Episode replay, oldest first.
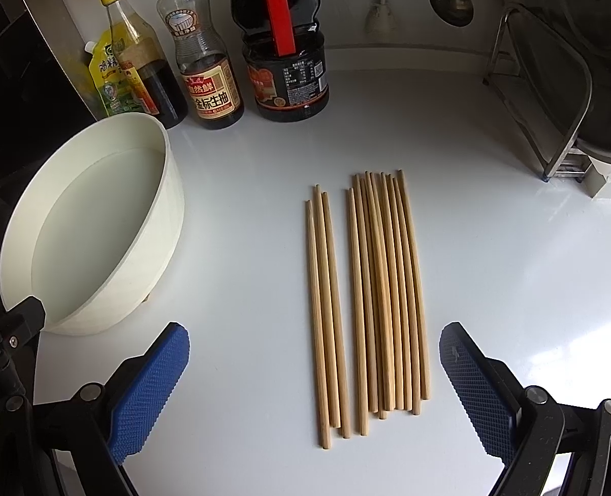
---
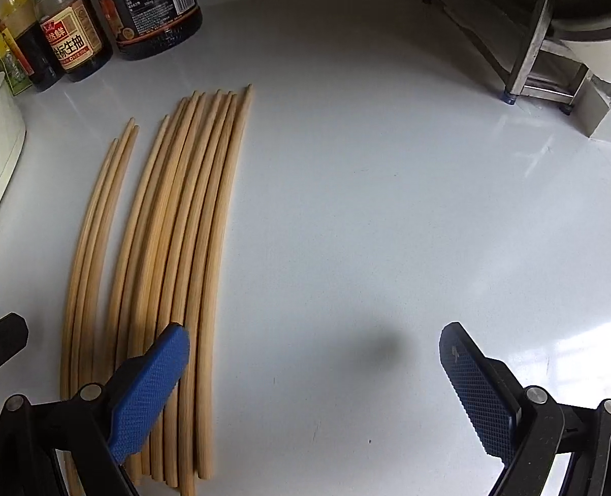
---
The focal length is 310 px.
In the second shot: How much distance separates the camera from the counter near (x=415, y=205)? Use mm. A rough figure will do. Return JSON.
{"answer_mm": 154}
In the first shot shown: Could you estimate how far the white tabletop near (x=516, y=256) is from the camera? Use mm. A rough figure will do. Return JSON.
{"answer_mm": 270}
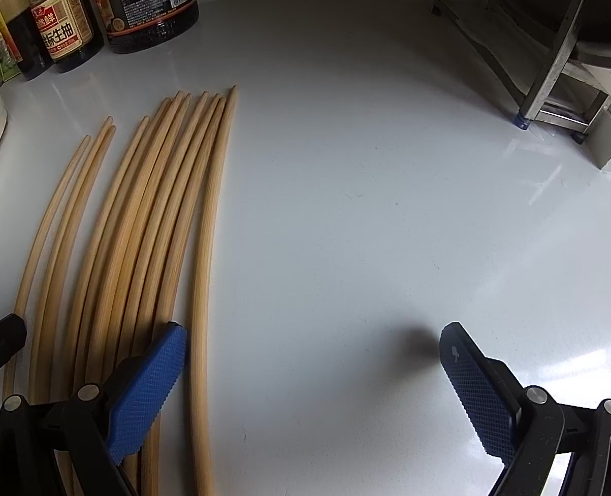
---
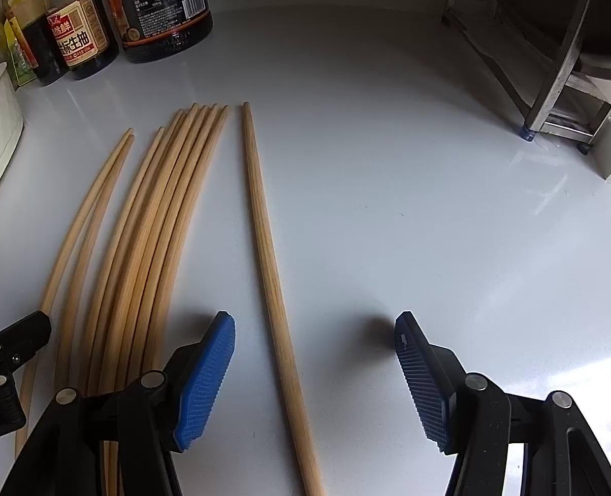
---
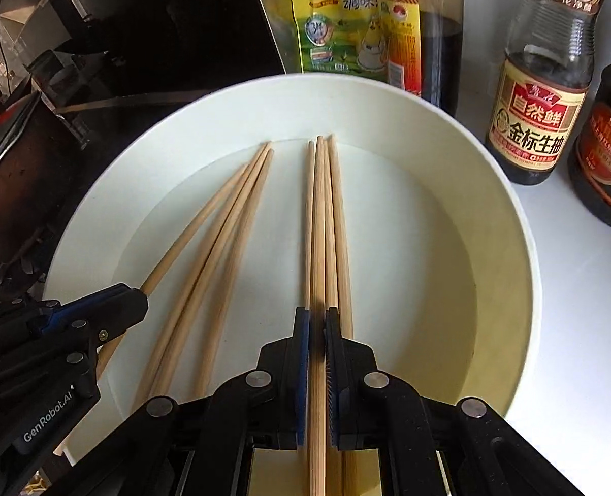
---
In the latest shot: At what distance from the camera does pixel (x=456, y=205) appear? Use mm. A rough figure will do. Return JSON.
{"answer_mm": 169}
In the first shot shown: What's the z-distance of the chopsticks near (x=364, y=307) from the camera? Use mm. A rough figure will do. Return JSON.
{"answer_mm": 267}
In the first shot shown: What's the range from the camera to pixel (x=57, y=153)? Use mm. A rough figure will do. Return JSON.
{"answer_mm": 333}
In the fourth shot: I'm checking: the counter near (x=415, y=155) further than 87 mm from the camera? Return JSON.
{"answer": true}
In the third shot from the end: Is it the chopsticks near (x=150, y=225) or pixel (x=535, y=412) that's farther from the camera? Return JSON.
{"answer": "chopsticks near (x=150, y=225)"}
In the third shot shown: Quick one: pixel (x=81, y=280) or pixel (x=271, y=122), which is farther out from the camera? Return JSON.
{"answer": "pixel (x=271, y=122)"}
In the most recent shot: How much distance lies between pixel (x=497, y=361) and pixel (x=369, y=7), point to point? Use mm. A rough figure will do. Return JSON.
{"answer_mm": 309}
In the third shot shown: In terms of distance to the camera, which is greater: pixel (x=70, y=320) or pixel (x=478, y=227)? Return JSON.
{"answer": "pixel (x=478, y=227)"}
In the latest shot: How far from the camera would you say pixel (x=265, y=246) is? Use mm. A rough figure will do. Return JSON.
{"answer_mm": 202}
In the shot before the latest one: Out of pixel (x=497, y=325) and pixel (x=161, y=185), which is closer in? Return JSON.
{"answer": "pixel (x=497, y=325)"}
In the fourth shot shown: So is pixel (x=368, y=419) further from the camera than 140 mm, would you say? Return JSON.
{"answer": false}
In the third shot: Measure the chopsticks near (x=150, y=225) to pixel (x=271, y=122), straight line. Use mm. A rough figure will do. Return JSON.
{"answer_mm": 88}
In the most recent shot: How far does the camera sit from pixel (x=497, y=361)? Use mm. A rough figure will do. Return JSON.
{"answer_mm": 108}
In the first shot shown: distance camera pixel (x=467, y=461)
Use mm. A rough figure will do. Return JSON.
{"answer_mm": 192}
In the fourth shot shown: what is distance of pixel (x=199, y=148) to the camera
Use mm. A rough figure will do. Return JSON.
{"answer_mm": 171}
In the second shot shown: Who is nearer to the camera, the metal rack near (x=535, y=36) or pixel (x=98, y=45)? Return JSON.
{"answer": "metal rack near (x=535, y=36)"}
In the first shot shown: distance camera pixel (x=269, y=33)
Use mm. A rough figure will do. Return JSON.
{"answer_mm": 285}
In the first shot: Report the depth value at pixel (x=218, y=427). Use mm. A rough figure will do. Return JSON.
{"answer_mm": 234}
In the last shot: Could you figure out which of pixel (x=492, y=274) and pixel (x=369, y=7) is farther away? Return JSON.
{"answer": "pixel (x=369, y=7)"}
